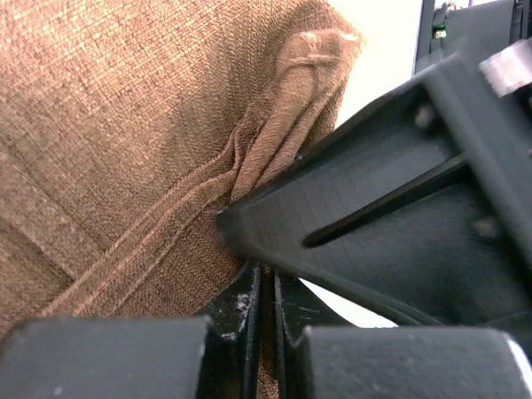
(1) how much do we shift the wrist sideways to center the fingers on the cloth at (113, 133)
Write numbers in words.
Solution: Four centimetres to the left.
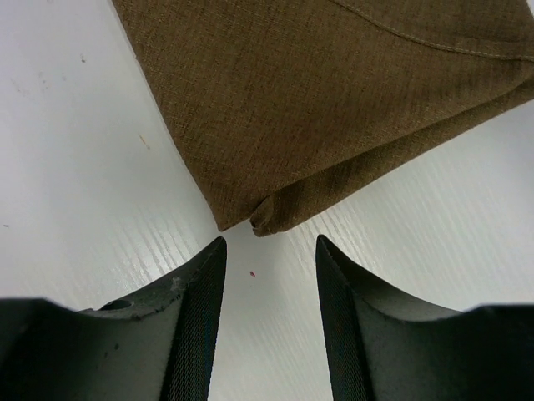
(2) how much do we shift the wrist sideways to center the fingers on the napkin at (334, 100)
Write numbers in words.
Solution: Four centimetres to the right.
